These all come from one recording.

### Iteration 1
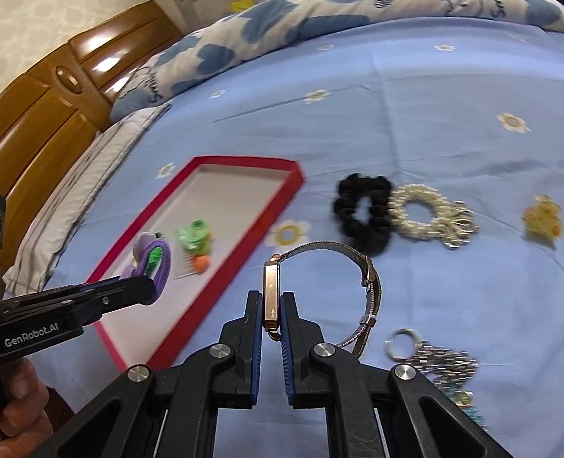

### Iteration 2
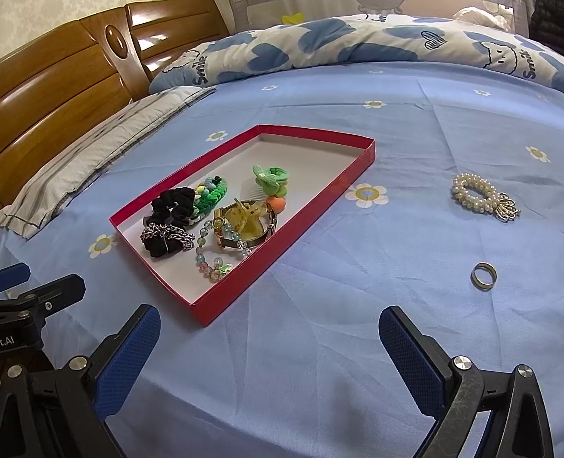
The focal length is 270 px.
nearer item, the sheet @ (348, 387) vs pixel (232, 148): sheet @ (348, 387)
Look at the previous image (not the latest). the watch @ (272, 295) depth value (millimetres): 118
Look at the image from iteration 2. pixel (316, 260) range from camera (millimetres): 217
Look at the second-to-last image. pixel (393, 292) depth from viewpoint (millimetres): 188
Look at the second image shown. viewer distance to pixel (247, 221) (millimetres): 240
